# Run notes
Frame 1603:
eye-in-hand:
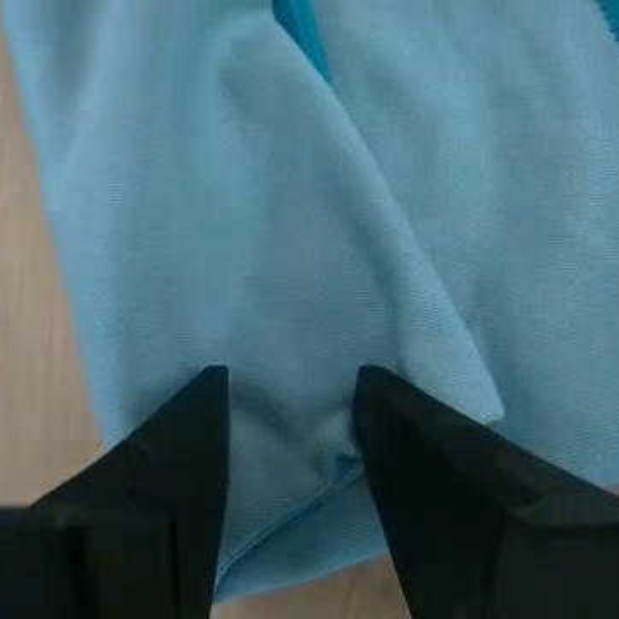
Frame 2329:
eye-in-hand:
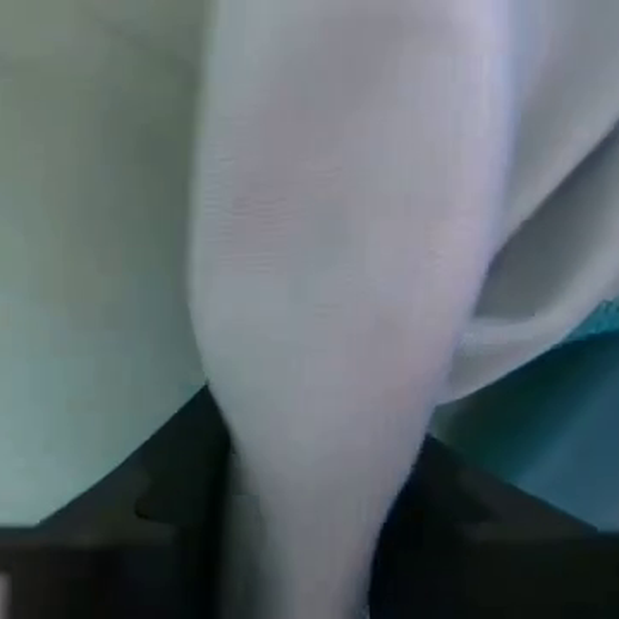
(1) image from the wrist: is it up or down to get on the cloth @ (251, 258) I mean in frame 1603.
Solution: Direction: up.
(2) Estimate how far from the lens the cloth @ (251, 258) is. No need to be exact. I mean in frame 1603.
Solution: I'd say 12 cm.
